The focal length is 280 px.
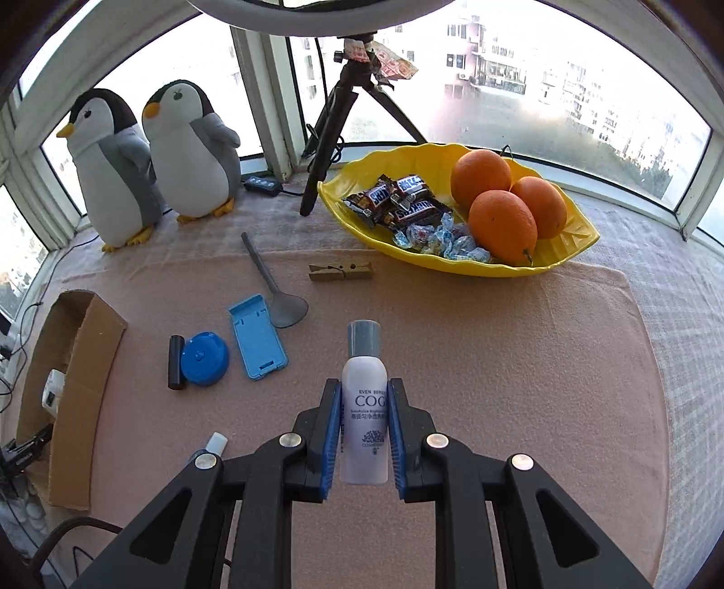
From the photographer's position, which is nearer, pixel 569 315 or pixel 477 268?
pixel 477 268

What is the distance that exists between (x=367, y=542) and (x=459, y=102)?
1.686 ft

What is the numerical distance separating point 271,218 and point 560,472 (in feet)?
1.356

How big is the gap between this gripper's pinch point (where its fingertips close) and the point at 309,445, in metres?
0.056

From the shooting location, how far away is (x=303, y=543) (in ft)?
0.488

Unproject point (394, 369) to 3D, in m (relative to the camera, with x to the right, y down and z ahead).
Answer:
(0.025, 0.044, 0.218)

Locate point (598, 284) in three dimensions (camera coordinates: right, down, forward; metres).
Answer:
(0.283, -0.036, 0.246)

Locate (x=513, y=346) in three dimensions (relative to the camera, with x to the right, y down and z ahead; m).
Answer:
(0.132, 0.028, 0.219)

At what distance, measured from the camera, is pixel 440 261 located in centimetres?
20.3

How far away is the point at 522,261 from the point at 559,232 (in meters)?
0.075

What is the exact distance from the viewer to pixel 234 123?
329 millimetres

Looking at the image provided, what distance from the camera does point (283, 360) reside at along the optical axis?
0.224m

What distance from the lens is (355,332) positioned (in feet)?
0.407

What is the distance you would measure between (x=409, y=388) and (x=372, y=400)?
114 mm

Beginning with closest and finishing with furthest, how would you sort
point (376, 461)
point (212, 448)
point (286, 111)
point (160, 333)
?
point (376, 461)
point (212, 448)
point (160, 333)
point (286, 111)

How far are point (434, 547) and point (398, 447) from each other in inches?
5.79

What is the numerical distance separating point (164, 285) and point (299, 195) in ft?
0.711

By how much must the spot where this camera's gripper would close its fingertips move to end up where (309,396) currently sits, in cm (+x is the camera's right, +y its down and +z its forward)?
(-4.3, 2.8, 8.2)

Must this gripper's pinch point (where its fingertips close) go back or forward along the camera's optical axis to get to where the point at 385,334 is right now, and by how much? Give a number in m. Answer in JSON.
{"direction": "forward", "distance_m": 0.106}

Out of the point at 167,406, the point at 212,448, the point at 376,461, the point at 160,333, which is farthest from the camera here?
the point at 160,333

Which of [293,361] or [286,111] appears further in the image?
[286,111]

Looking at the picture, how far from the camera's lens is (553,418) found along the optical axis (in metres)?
0.181

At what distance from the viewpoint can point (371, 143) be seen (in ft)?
1.226

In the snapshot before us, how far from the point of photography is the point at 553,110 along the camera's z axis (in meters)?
0.272

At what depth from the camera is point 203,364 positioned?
0.706ft

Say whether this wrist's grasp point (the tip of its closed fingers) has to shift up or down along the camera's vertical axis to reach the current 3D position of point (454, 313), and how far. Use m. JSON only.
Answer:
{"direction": "up", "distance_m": 0.037}

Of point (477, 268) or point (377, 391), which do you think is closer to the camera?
point (377, 391)
